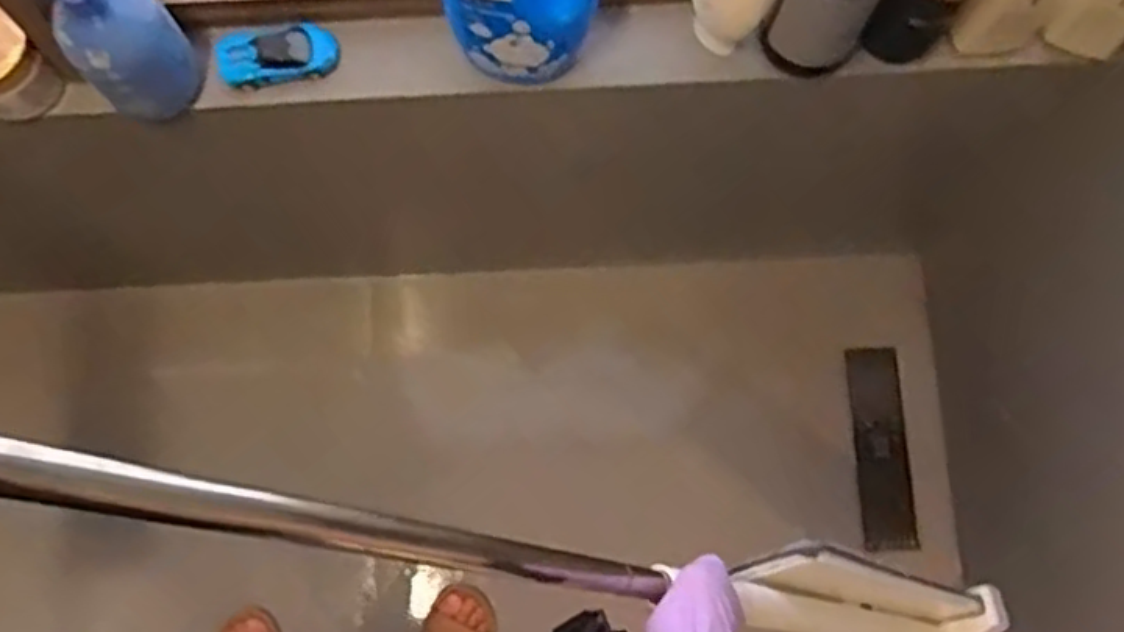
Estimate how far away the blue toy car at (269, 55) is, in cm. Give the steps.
Opposite edges: (214, 64), (339, 46)
Physical size ≈ 12.1 cm
Size in pixels = √((339 − 214)² + (64 − 46)²) = 126 px
Focal length ≈ 930 px
Distance from the camera = focal length × physical size ÷ size in pixels = 930 × 12.1 ÷ 126 = 89.3 cm
